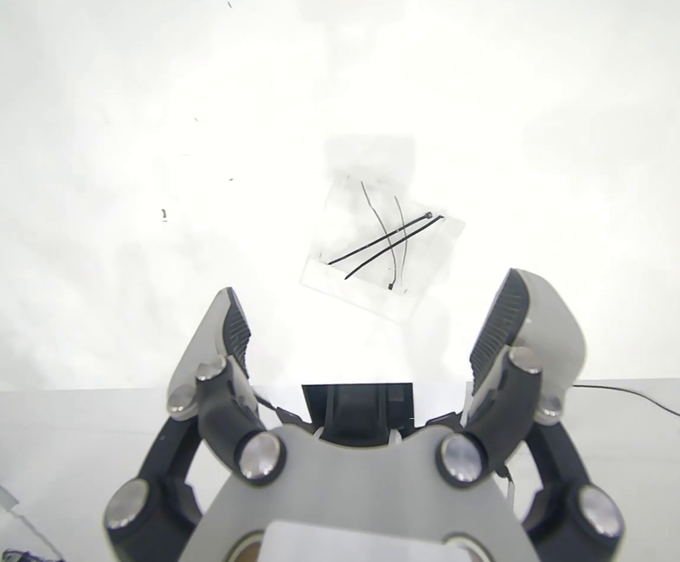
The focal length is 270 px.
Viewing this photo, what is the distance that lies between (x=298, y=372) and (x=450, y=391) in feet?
1.824

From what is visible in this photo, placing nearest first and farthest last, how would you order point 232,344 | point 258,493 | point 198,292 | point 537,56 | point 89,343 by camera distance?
1. point 258,493
2. point 232,344
3. point 537,56
4. point 198,292
5. point 89,343

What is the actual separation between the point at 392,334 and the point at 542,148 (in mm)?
195

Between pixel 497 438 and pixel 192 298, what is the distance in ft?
0.981

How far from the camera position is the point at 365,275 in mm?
242

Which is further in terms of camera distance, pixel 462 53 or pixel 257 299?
pixel 257 299

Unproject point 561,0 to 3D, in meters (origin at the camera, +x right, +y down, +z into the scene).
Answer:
(0.129, -0.163, 0.134)

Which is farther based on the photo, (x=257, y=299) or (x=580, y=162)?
(x=257, y=299)

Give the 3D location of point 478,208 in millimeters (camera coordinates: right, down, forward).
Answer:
(109, -57, 196)

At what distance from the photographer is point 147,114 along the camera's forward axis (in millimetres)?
216

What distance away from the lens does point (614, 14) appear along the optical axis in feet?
0.430

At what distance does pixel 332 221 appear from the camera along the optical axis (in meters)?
0.225

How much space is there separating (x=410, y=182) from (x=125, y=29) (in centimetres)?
22.6

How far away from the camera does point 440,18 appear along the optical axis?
151 mm

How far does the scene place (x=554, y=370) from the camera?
0.236 feet

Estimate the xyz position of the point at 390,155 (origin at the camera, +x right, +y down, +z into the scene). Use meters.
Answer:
(0.039, -0.095, 0.192)

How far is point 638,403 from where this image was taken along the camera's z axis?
0.967 meters

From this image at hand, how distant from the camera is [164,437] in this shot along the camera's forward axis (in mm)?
82

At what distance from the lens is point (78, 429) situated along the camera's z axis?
5.863 ft

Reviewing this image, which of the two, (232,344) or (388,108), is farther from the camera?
(388,108)

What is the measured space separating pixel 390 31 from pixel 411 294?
0.631 feet

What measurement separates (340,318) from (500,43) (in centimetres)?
23.9

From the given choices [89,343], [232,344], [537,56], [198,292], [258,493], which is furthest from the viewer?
[89,343]
